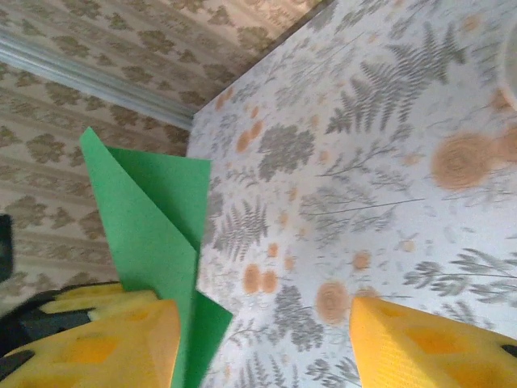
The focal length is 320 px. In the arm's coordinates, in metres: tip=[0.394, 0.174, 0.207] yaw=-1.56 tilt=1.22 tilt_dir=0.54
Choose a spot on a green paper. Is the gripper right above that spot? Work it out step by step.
Green paper: pixel (149, 194)
Where the gripper would land: (516, 336)
Gap right in the picture: about -0.096 m
Gap up in the picture: about 0.080 m
Picture right, in the arm's axes = (cos(yaw), sin(yaw)) = (cos(-1.56), sin(-1.56)) = (0.011, -1.000)
Picture up, in the arm's axes = (-sin(yaw), cos(yaw)) = (1.000, 0.011)
Move = gap right * picture right + gap up * picture up = -0.096 * (0.011, -1.000) + 0.080 * (1.000, 0.011) = (0.079, 0.097) m
New position = tip + move = (0.394, 0.174) + (0.079, 0.097) = (0.473, 0.271) m
Distance to move = sqrt(0.079^2 + 0.097^2) = 0.125 m
Lined up (within 0.02 m)? 0.125 >= 0.02, so no
